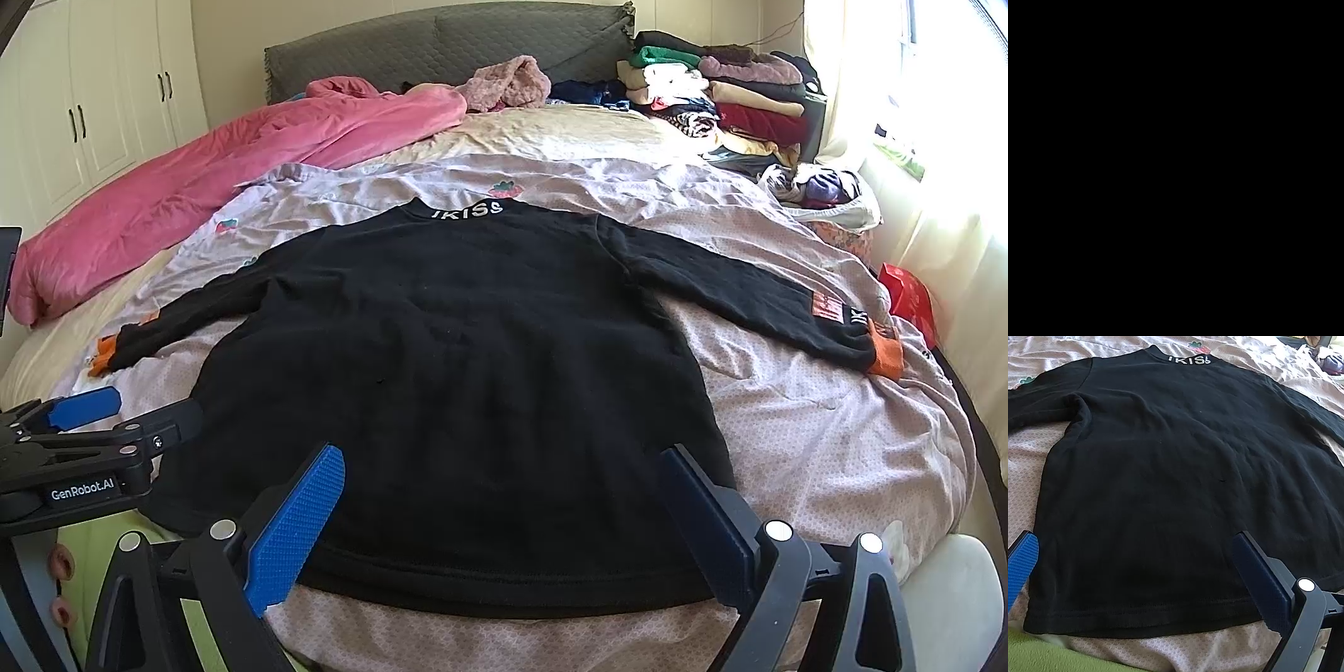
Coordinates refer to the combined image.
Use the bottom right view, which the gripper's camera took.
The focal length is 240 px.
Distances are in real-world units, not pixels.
Pixel 1115,406 and pixel 1140,468 are 116 mm apart.
The Euclidean distance from pixel 1097,470 to pixel 1229,413 measures 224 mm.
From where the picture was taken, pixel 1097,470 is about 219 mm away.
When pixel 1026,513 and pixel 1229,413 are compared by camera distance, the farther is pixel 1229,413.
The Euclidean distance from pixel 1026,513 to pixel 1054,417 measures 136 mm.
